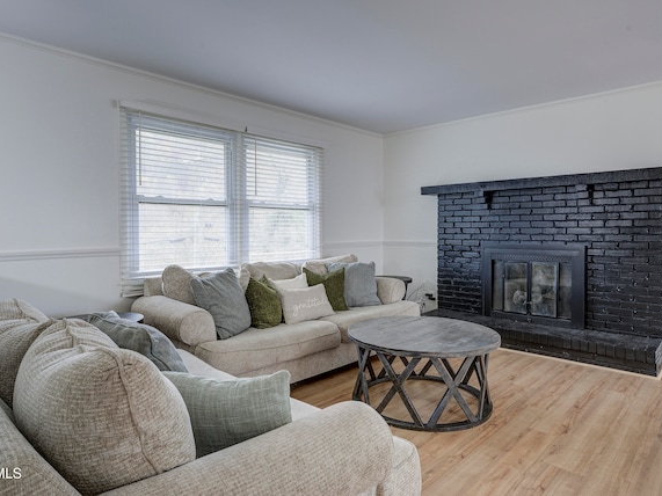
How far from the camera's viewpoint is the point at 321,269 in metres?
4.11

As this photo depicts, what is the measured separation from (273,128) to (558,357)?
3414 millimetres

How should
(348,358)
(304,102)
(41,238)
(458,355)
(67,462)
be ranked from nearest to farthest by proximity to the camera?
(67,462), (458,355), (41,238), (348,358), (304,102)

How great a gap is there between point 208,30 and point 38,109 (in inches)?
50.8

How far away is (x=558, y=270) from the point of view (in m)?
4.20

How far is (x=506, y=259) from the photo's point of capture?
4.53 meters

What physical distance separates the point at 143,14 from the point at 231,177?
168 cm

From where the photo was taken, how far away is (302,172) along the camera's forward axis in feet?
15.5

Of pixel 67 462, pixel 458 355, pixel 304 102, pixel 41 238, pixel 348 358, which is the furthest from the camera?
pixel 304 102

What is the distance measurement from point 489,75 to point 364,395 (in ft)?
8.70

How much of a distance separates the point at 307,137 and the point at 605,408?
354cm

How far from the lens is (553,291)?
166 inches

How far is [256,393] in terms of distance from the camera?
1138mm

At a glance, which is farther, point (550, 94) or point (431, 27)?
point (550, 94)

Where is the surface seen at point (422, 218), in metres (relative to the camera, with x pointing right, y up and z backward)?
(1.12, 0.36, -5.34)

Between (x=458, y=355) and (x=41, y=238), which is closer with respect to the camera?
(x=458, y=355)

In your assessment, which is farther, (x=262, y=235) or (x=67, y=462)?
(x=262, y=235)

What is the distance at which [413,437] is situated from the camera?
244 cm

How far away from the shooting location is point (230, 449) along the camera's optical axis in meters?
1.00

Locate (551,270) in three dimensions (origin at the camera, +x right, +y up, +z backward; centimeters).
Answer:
(214, -22, -424)

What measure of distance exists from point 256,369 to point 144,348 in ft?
4.69

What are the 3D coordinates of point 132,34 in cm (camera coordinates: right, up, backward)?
(-125, 135, -275)

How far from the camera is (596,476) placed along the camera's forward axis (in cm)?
205
